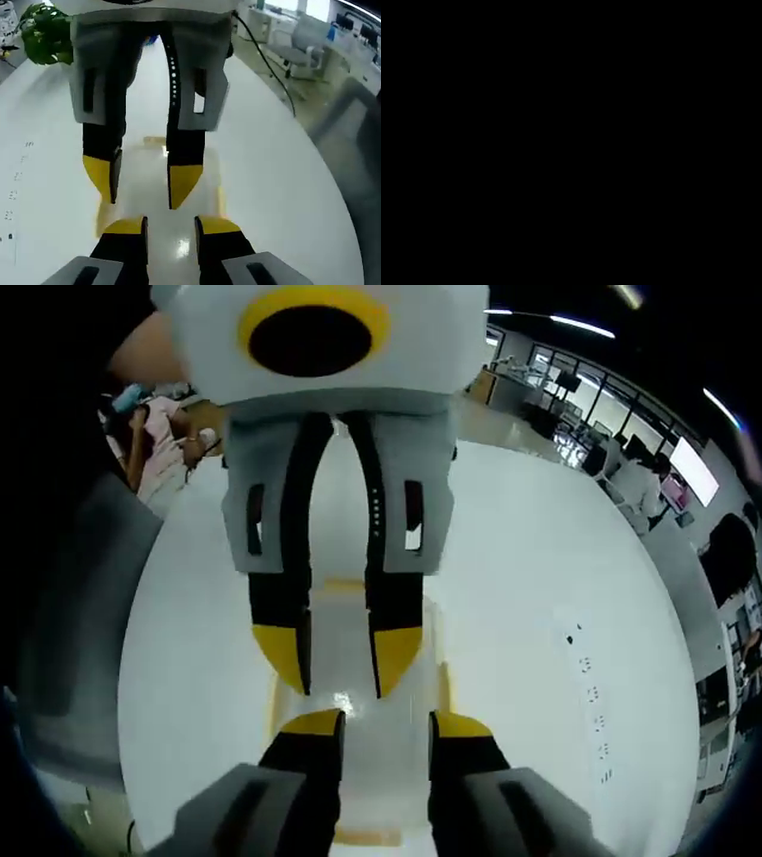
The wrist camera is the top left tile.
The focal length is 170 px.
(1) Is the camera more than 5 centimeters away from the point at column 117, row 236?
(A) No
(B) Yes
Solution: B
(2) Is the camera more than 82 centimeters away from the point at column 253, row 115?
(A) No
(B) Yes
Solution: A
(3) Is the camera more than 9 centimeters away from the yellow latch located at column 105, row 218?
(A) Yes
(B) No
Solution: A
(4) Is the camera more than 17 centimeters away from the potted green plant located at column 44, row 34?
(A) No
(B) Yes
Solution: B
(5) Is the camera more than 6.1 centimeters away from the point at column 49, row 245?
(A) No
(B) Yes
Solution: B
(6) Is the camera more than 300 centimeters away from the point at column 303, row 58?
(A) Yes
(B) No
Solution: B
